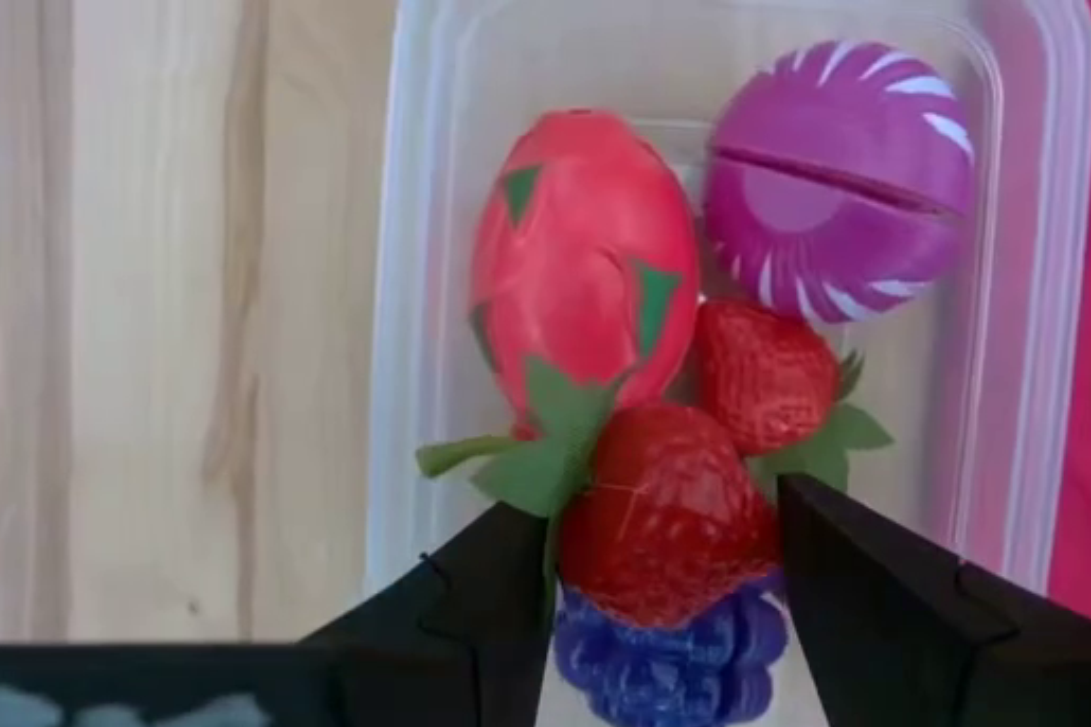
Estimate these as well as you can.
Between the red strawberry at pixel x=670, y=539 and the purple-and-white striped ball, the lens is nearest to the red strawberry.
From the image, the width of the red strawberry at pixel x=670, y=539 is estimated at 3.0 cm.
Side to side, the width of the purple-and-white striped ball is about 5.0 cm.
